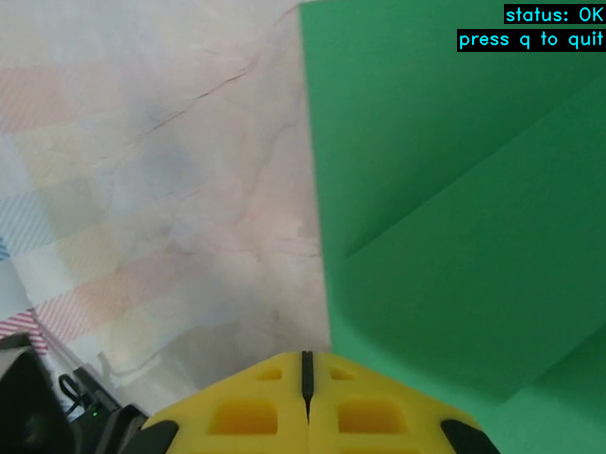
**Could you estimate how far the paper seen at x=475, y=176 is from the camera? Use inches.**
2.8 inches

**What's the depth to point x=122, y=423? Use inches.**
6.6 inches

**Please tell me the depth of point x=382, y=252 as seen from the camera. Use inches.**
3.7 inches

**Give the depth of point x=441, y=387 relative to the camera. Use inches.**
3.7 inches

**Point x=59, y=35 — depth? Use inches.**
7.3 inches

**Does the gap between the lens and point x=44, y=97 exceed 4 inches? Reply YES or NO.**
YES

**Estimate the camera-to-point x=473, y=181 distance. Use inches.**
2.8 inches

